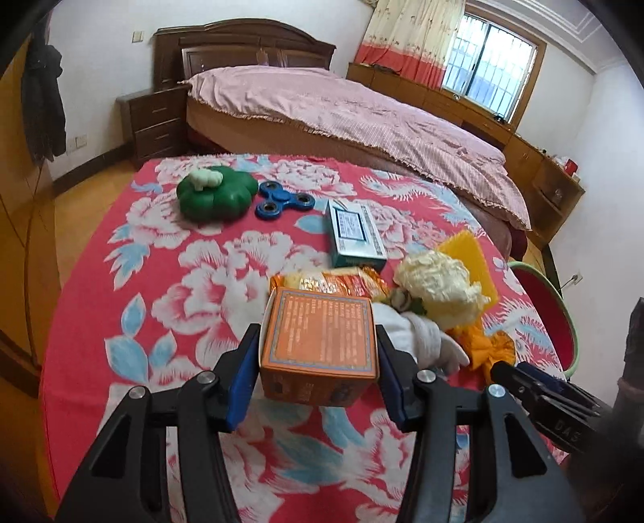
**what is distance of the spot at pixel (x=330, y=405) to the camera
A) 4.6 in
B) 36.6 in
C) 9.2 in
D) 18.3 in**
A

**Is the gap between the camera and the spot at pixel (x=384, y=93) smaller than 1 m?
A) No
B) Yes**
A

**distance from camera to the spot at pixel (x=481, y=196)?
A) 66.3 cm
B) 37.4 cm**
A

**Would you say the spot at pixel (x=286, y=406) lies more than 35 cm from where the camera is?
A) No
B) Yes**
A

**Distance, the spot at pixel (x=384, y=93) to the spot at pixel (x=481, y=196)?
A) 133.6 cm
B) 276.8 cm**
B

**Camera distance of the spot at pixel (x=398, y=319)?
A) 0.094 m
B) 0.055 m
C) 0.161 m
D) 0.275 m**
C

